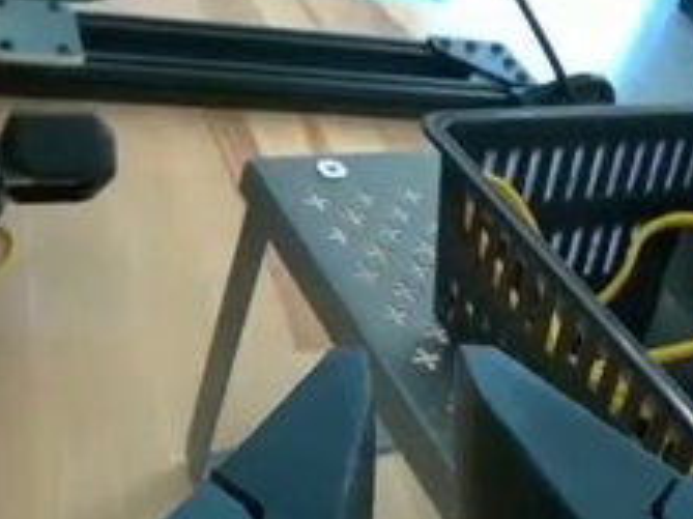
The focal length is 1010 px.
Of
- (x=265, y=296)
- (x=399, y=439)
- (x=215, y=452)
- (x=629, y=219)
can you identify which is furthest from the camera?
(x=265, y=296)

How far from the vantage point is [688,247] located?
26.3cm

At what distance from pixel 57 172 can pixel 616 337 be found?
0.803 feet

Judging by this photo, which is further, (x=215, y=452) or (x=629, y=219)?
(x=215, y=452)

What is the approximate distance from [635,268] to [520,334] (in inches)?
2.38

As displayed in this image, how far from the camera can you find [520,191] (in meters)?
0.24

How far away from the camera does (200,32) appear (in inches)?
24.11

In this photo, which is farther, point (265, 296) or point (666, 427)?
point (265, 296)

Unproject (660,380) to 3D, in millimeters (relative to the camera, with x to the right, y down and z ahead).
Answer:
(55, 21, 178)

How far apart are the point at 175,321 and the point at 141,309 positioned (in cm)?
1.6

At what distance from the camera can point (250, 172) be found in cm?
30.0

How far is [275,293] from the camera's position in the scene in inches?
18.37

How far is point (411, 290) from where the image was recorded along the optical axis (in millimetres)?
263

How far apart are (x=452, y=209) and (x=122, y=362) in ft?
0.73

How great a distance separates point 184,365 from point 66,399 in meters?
0.05

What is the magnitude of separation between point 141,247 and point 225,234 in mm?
43

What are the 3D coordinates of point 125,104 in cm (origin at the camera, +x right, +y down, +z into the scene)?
(-12.4, -8.7, 56.4)

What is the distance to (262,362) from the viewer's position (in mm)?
430

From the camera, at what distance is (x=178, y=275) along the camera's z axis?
0.46 metres

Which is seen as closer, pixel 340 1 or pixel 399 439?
pixel 399 439

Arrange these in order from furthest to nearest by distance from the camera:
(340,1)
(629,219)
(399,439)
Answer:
1. (340,1)
2. (629,219)
3. (399,439)

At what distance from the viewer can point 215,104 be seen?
1.920ft

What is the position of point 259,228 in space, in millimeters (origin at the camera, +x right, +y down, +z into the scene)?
(-26, -9, 299)
